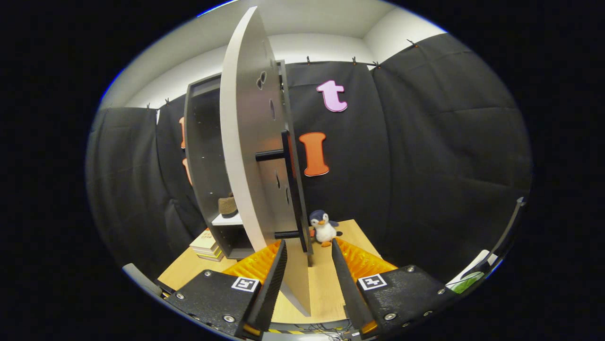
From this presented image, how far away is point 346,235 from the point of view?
806 millimetres

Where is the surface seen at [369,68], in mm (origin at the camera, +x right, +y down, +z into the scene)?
(491, -959, 841)

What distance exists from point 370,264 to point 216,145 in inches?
30.73

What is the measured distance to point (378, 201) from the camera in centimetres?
99.1

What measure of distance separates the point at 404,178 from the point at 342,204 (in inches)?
17.98

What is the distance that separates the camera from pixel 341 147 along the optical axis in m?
0.932

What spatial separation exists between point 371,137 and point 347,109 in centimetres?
25.6

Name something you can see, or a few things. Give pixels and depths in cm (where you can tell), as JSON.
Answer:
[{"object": "brown shoe", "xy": [227, 207], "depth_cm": 53.2}, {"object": "shoe cabinet", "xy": [203, 156], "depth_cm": 52.3}, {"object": "small penguin toy", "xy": [324, 227], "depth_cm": 74.0}, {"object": "long black bar handle", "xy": [293, 189]}, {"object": "wooden table", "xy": [321, 284], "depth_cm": 43.6}]

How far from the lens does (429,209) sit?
0.677m

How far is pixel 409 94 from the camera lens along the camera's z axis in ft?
2.119

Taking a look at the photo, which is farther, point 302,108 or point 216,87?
point 302,108

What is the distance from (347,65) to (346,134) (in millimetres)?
631

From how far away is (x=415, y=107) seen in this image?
64.6cm

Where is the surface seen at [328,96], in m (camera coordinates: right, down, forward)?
(0.142, -0.589, 0.870)

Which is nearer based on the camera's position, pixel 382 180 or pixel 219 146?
pixel 219 146

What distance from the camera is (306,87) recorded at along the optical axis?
854 mm

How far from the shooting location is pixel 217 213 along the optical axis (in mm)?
563

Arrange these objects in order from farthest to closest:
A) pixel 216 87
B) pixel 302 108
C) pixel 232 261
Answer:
pixel 302 108
pixel 232 261
pixel 216 87
